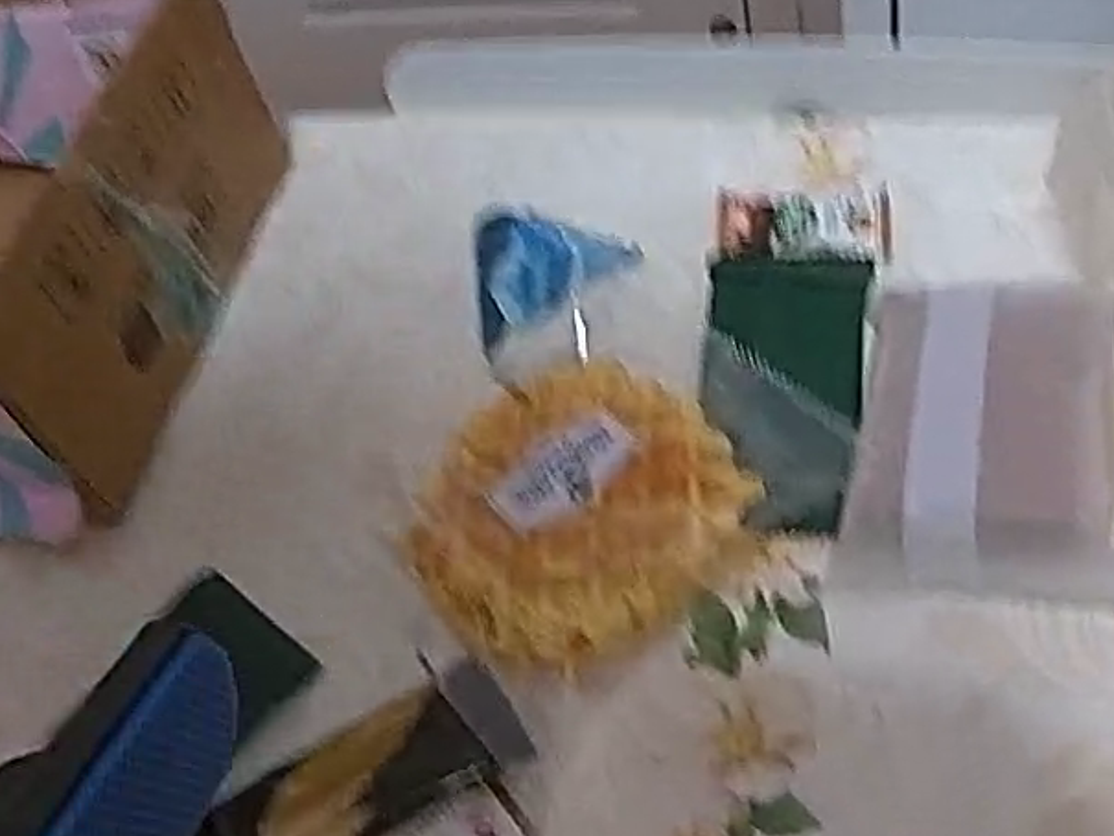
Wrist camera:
will need to grip the round yellow snack, how wide is it
Answer: Approximately 88 mm
i need the depth for the round yellow snack
Answer: Approximately 272 mm
